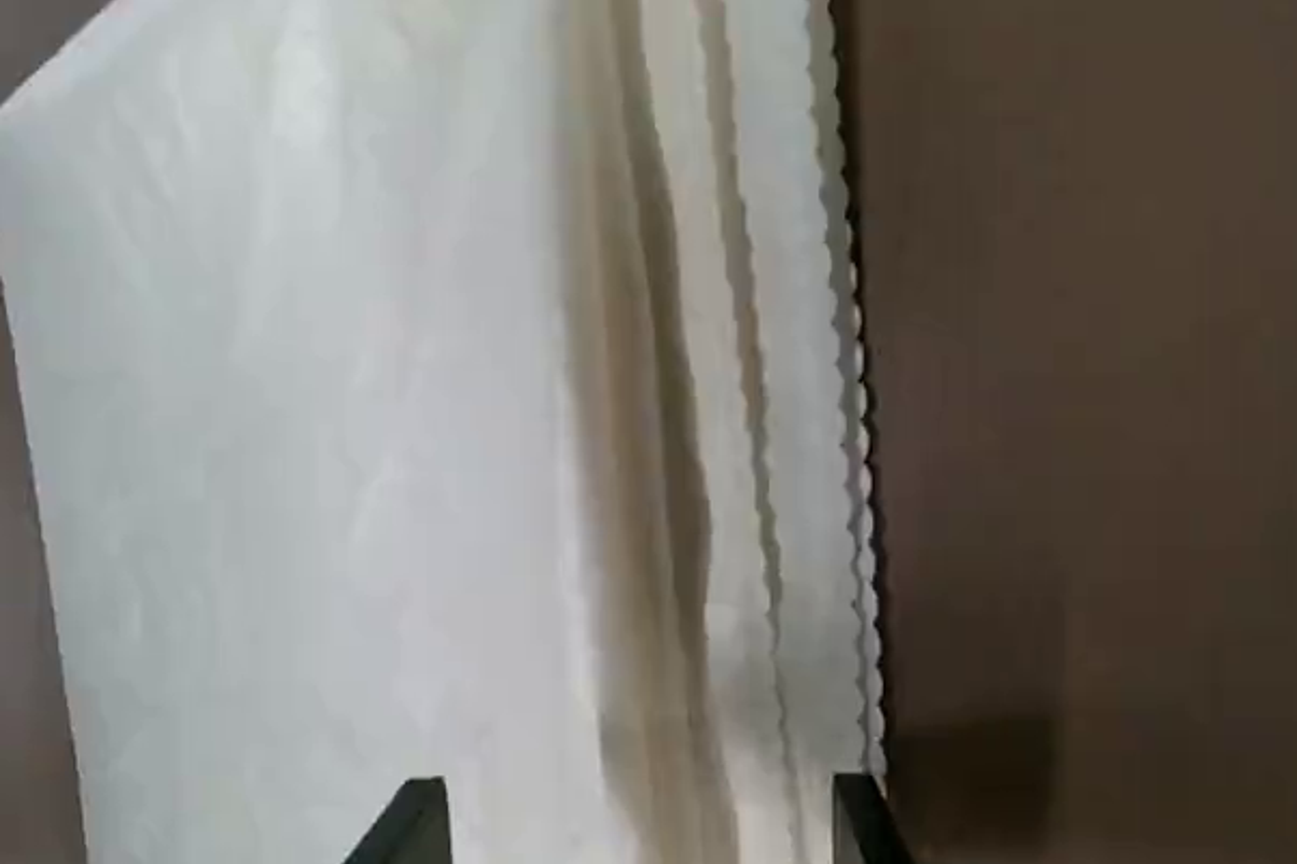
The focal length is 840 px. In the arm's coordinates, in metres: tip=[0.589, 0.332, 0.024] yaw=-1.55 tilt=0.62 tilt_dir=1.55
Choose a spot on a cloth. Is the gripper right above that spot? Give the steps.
Cloth: at (427, 296)
Where the gripper would land: (699, 765)
Offset right in the picture ≈ -0.073 m
Offset up in the picture ≈ 0.100 m
Picture right, in the arm's axes = (cos(yaw), sin(yaw)) = (cos(-1.55), sin(-1.55)) = (0.021, -1.000)
Picture up, in the arm's axes = (-sin(yaw), cos(yaw)) = (1.000, 0.021)
Move = offset right × picture right + offset up × picture up = -0.073 × (0.021, -1.000) + 0.100 × (1.000, 0.021) = (0.098, 0.075) m
Target = tip + move = (0.589, 0.332) + (0.098, 0.075) = (0.687, 0.407) m
Length of the move = √(0.098² + 0.075²) = 0.123 m
Lined up (within 0.02 m)? 0.123 ≥ 0.02, so no
